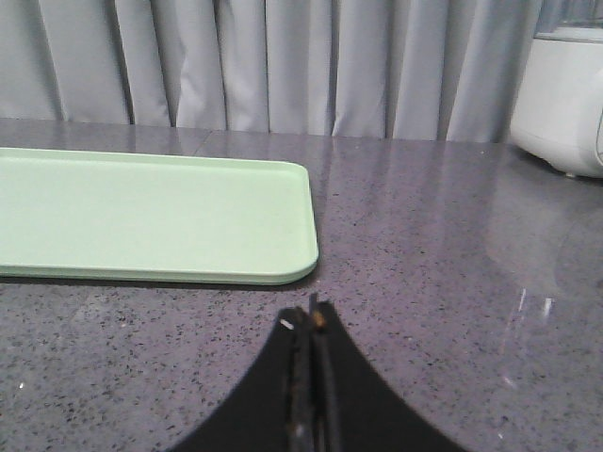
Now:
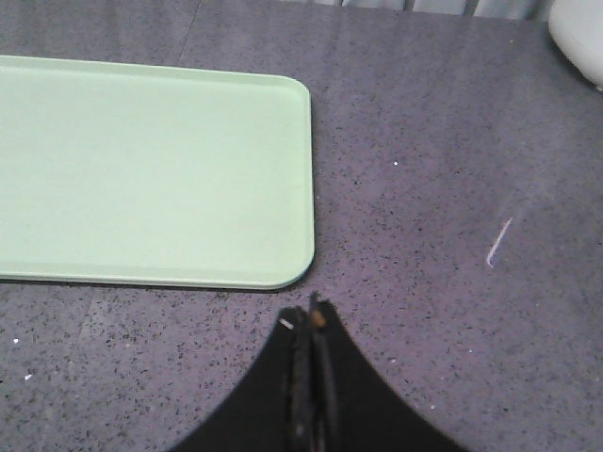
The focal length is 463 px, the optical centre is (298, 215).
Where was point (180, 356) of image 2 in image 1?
[179, 333]
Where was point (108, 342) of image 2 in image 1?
[103, 323]
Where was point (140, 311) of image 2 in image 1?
[140, 302]
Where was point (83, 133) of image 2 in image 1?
[99, 193]
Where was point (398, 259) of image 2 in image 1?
[403, 270]
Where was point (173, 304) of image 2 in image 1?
[174, 298]
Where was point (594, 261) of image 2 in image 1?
[601, 273]
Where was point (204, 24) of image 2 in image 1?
[214, 142]
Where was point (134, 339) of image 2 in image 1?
[130, 321]
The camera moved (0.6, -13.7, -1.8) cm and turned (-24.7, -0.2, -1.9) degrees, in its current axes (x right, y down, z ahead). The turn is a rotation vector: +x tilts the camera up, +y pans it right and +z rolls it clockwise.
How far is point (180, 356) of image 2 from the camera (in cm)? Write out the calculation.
Match in image 1: (179, 333)
Lens distortion: small
Corrected for the turn = (179, 333) rotated by (24.7, 0.2, 1.9) degrees = (182, 126)
Disparity in y = 126 − 356 = -230 px
Pixels from centre = 126 − 215 = -89 px
Depth = (focal length × move down − pixels from centre × move ahead) ÷ disparity = (463 × (-13.7) − (-89) × (-1.8)) ÷ (-230) = (-6343.1 − 160.2) ÷ (-230) = -6503.3 ÷ (-230) = 28.3 cm
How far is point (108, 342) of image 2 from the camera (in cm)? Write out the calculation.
Match in image 1: (103, 323)
Lens distortion: small
Corrected for the turn = (103, 323) rotated by (24.7, 0.2, 1.9) degrees = (105, 114)
Disparity in y = 114 − 342 = -228 px
Pixels from centre = 114 − 215 = -101 px
Depth = (focal length × move down − pixels from centre × move ahead) ÷ disparity = (463 × (-13.7) − (-101) × (-1.8)) ÷ (-228) = (-6343.1 − 181.8) ÷ (-228) = -6524.9 ÷ (-228) = 28.6 cm
